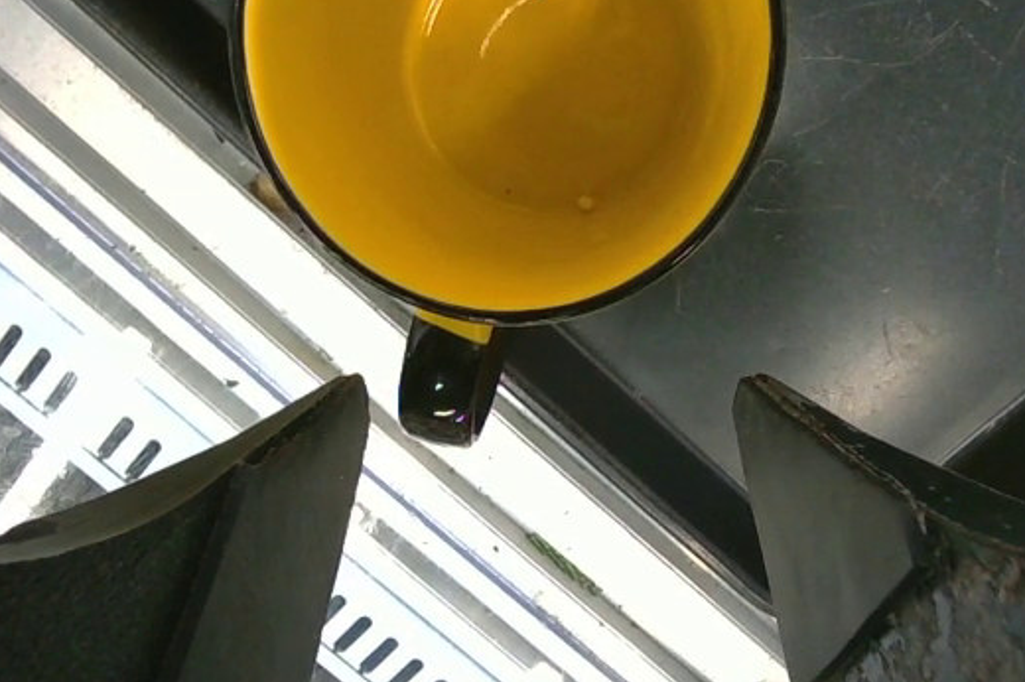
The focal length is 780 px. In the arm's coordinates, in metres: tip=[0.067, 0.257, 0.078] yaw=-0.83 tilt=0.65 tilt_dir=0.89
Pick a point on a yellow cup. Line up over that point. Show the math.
Yellow cup: pixel (505, 34)
Where the gripper would land: (583, 308)
Gap right in the picture ≈ -0.018 m
Gap up in the picture ≈ 0.072 m
Picture right, in the arm's axes = (cos(yaw), sin(yaw)) = (cos(-0.83), sin(-0.83)) = (0.675, -0.738)
Picture up, in the arm's axes = (-sin(yaw), cos(yaw)) = (0.738, 0.675)
Move = gap right * picture right + gap up * picture up = -0.018 * (0.675, -0.738) + 0.072 * (0.738, 0.675) = (0.041, 0.062) m
Goal = tip + move = (0.067, 0.257) + (0.041, 0.062) = (0.108, 0.319) m
Length of the move = sqrt(0.041^2 + 0.062^2) = 0.074 m
Lined up before the move (within 0.02 m)? 0.074 >= 0.02, so no
